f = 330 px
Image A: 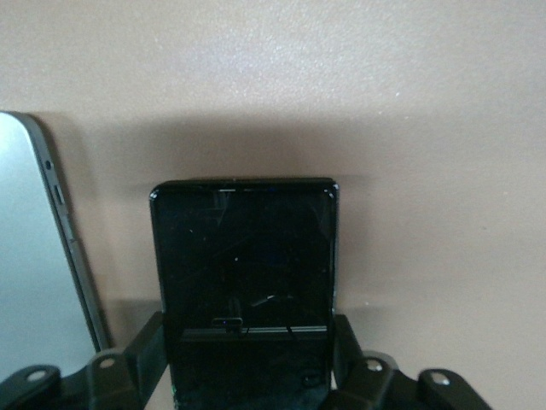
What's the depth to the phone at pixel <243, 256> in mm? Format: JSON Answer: {"answer_mm": 133}
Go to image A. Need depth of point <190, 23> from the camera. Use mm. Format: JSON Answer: {"answer_mm": 120}
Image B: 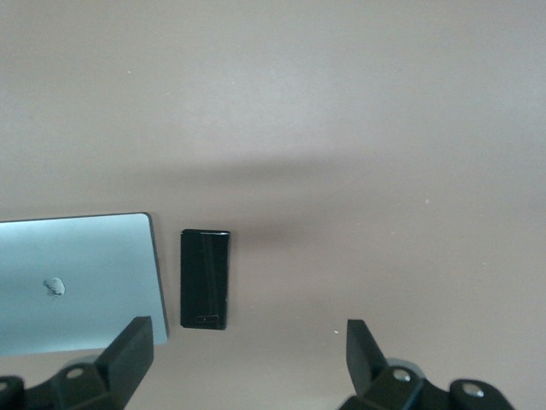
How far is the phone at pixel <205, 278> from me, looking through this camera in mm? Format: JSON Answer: {"answer_mm": 495}
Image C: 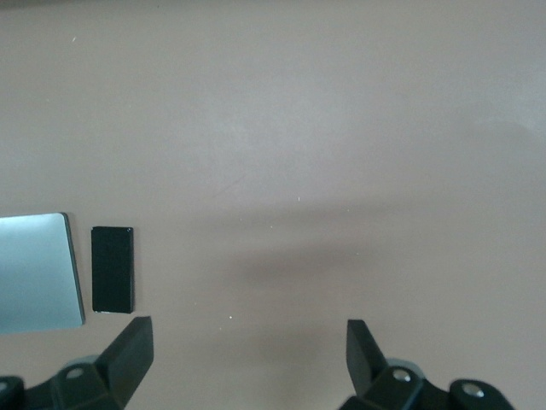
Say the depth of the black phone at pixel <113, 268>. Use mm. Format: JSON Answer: {"answer_mm": 581}
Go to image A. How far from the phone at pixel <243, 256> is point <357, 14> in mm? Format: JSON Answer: {"answer_mm": 99}
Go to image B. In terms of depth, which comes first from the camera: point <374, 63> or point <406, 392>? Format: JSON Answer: {"answer": "point <406, 392>"}
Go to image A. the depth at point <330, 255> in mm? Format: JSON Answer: {"answer_mm": 132}
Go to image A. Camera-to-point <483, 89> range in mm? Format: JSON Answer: {"answer_mm": 123}
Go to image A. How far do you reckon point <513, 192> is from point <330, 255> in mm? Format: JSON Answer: {"answer_mm": 80}
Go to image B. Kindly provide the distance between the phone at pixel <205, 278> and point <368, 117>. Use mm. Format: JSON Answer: {"answer_mm": 333}
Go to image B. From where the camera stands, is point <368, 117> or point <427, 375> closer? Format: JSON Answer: {"answer": "point <368, 117>"}
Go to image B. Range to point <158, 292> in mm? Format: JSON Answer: {"answer_mm": 498}
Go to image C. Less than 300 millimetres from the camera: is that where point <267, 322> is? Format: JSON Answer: {"answer": false}
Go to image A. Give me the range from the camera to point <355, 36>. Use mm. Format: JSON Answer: {"answer_mm": 119}
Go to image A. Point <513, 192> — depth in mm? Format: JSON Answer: {"answer_mm": 134}
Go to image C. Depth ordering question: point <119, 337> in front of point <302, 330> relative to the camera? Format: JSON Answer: {"answer": true}
